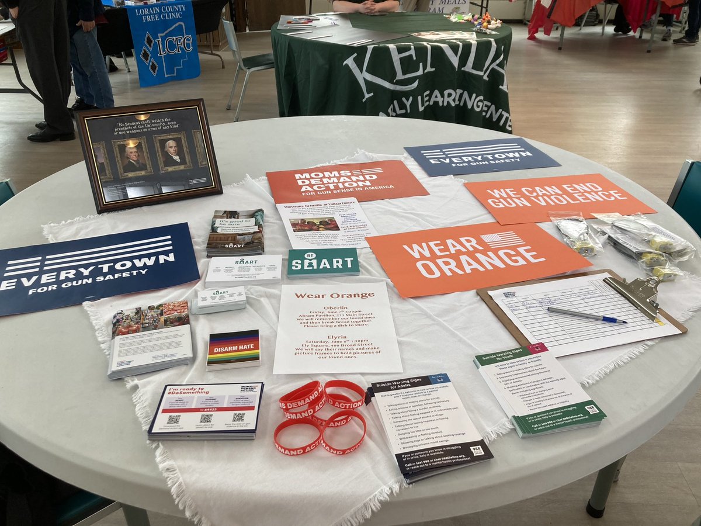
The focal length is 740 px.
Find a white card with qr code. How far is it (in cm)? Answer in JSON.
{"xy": [207, 411], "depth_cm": 114.0}
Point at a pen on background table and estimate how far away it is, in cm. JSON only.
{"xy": [586, 315], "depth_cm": 134.4}
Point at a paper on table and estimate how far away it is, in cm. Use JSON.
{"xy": [575, 326], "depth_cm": 132.4}
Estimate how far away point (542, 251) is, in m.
1.548
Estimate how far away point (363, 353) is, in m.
1.264
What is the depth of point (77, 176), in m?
1.873
